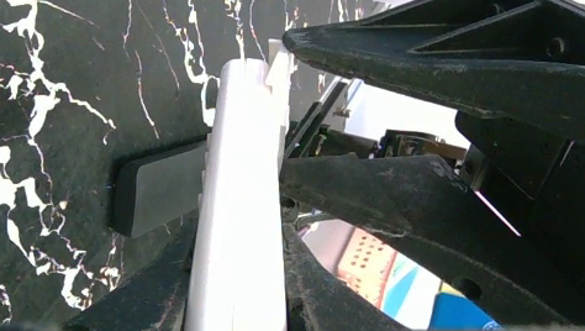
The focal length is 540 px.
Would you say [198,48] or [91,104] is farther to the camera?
[198,48]

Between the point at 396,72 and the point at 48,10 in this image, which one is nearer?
the point at 396,72

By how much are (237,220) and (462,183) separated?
5.15 inches

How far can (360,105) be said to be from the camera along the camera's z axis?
0.729 metres

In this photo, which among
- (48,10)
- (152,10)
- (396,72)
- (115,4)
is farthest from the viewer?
(152,10)

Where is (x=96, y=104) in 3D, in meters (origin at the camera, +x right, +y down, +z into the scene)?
(-0.086, -0.027, 0.227)

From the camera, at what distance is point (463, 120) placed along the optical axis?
21.3cm

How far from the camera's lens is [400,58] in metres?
0.158

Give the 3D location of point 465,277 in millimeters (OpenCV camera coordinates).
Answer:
(57, 37, 181)

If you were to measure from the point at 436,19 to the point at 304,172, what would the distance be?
0.069 metres

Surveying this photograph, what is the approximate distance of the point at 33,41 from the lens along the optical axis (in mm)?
186

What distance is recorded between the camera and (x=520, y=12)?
0.167 m

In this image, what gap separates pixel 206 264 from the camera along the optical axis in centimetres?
9.3

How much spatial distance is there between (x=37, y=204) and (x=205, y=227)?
0.136m

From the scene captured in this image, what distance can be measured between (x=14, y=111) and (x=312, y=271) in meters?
0.136

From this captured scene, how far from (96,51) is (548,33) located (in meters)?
0.168

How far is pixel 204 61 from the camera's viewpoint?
308mm

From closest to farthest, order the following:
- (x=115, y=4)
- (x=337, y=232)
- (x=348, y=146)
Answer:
(x=115, y=4) < (x=348, y=146) < (x=337, y=232)

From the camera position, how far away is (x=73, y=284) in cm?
24.0

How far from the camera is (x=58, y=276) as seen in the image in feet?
0.754

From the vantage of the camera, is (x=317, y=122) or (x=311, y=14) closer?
(x=311, y=14)

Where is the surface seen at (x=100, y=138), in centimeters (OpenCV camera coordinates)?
(-8.7, -1.2, 23.5)
